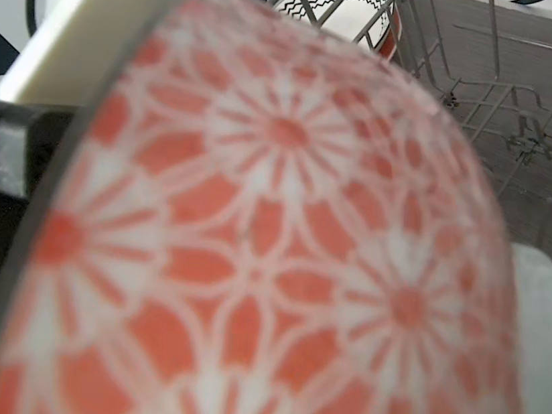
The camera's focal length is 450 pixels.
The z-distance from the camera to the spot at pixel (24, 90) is 13.6 cm.
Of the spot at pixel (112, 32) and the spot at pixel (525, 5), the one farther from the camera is the spot at pixel (525, 5).
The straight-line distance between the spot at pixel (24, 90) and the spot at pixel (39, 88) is 0.3 cm.
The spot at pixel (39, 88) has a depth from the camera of 13.7 cm.
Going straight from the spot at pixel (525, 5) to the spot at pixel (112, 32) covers 55.2 cm.
